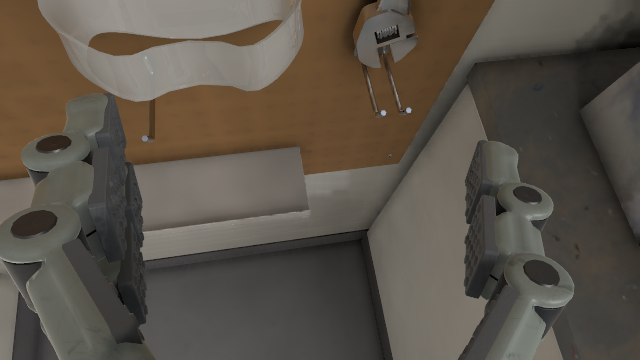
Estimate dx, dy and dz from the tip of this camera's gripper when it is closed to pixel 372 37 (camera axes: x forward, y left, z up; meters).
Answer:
(0.198, -0.049, 0.110)

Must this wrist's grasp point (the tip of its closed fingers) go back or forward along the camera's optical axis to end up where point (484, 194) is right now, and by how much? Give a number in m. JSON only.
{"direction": "back", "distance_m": 0.019}

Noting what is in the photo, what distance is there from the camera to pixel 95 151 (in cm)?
10.3

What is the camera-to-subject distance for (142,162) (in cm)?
53.6

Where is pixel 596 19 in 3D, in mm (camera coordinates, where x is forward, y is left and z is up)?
(449, -300, 174)

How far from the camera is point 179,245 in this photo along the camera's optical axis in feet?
3.359

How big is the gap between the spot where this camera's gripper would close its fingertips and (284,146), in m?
0.417

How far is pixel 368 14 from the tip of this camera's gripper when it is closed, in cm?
22.0

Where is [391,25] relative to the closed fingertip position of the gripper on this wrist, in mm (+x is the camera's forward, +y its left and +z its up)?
(188, -63, 116)

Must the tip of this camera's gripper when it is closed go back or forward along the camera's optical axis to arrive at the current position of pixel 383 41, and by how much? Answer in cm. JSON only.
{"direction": "forward", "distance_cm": 20.6}

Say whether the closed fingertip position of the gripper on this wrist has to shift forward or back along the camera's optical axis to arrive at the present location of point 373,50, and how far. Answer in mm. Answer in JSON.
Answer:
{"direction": "forward", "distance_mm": 213}

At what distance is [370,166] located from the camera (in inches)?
26.61

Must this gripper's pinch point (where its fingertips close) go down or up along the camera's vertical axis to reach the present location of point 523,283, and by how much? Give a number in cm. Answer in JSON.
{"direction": "down", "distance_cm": 3.1}

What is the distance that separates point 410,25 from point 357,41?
0.146 ft

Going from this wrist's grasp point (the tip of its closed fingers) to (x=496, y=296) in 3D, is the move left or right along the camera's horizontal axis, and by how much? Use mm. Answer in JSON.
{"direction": "right", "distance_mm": 46}

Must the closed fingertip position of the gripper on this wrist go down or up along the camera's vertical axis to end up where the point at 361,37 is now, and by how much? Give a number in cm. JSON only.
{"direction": "up", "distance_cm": 10.9}

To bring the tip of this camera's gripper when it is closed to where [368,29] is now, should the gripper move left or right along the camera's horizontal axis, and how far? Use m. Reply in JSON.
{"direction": "right", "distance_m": 0.045}

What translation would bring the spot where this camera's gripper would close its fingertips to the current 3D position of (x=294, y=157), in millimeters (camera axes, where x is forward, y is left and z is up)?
(412, 29, 22)

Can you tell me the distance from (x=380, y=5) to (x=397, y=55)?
6.2 cm

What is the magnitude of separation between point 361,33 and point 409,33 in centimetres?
4.2
